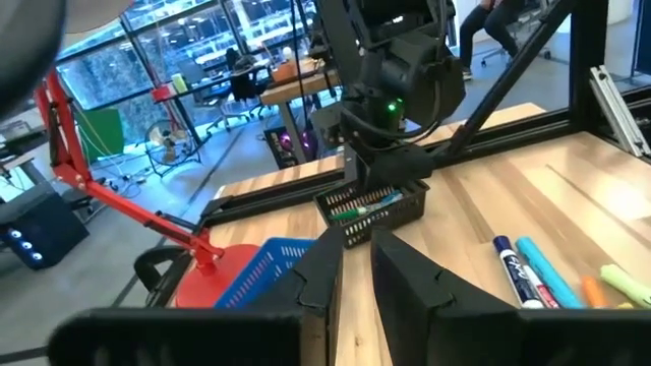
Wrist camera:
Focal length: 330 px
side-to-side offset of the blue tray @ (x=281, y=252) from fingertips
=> left: 3.0 in
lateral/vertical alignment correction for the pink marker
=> right: 8.0 in / down: 6.0 in
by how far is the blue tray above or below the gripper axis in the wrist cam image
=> down: 7.5 in
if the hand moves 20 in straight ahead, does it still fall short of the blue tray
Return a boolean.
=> false
